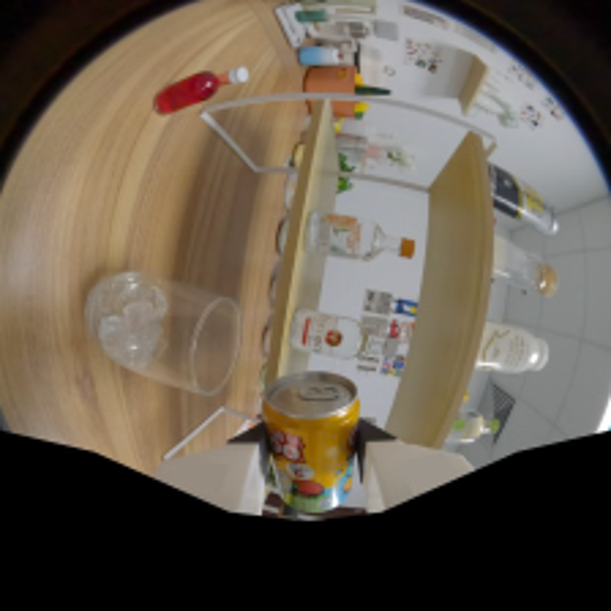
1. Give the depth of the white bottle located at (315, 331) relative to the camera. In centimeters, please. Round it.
~20cm.
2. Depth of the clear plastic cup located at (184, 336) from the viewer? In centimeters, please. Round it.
~11cm.
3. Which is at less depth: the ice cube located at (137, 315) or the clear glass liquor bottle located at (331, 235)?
The ice cube.
